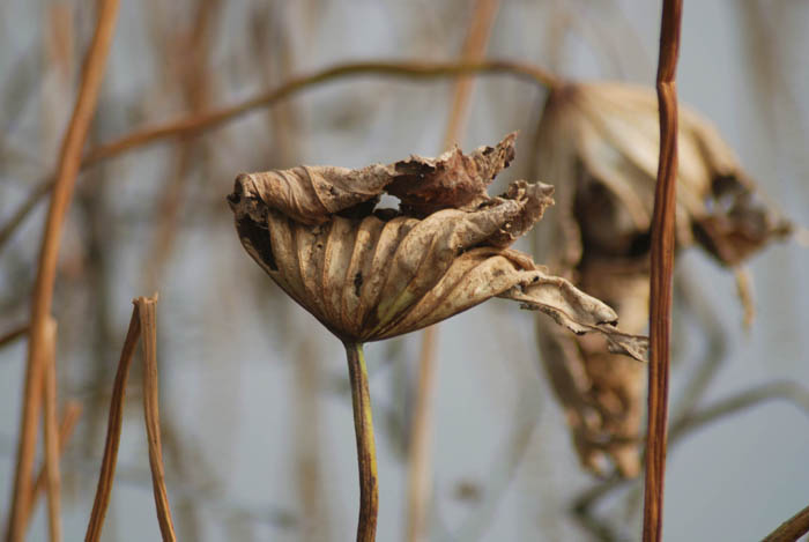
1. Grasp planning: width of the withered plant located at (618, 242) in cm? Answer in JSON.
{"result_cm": 19.6}
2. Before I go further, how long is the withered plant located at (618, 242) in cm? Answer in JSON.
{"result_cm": 31.1}
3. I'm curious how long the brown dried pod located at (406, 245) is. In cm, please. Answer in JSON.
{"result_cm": 18.4}
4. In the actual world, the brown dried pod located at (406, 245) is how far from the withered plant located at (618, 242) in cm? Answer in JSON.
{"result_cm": 51.2}
